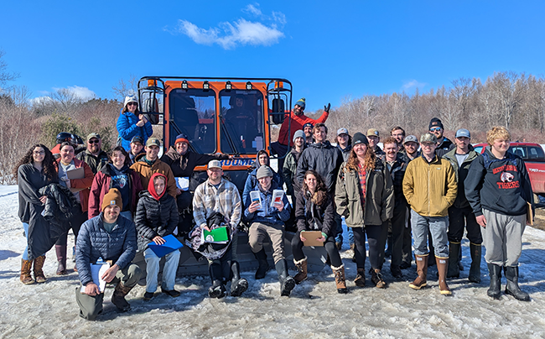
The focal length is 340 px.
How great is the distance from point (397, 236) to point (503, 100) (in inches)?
2325

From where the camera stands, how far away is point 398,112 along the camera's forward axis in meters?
64.2

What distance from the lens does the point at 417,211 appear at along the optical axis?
14.2ft

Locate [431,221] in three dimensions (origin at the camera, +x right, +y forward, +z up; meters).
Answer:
(2.02, 4.27, -0.67)

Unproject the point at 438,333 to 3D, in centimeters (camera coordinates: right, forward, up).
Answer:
(159, 322, -157)

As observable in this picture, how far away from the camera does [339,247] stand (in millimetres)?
5004

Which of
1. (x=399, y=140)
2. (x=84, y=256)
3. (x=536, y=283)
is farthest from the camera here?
(x=399, y=140)

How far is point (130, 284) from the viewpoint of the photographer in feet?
12.3

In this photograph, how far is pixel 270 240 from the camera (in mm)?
4672

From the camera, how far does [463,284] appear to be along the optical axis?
4465mm

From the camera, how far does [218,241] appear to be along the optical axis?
14.3ft

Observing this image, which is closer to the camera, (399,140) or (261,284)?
(261,284)

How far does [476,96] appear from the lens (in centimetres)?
6047

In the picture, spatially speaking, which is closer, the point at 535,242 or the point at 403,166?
the point at 403,166

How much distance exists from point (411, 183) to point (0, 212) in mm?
9636

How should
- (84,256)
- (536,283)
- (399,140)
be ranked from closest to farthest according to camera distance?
(84,256)
(536,283)
(399,140)

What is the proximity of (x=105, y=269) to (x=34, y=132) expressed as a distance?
68.5 ft

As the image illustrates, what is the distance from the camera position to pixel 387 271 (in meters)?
4.98

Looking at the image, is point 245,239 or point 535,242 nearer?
point 245,239

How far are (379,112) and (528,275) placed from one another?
66.9 meters

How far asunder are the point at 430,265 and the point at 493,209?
1.63 metres

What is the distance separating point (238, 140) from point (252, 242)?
2.03 meters

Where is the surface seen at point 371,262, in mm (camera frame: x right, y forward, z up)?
(1333, 4543, -1253)
